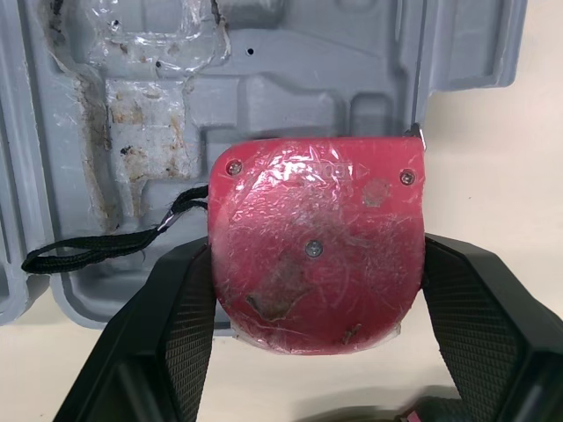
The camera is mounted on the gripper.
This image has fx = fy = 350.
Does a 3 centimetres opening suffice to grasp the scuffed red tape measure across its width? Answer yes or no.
no
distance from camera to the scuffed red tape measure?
9.0 centimetres.
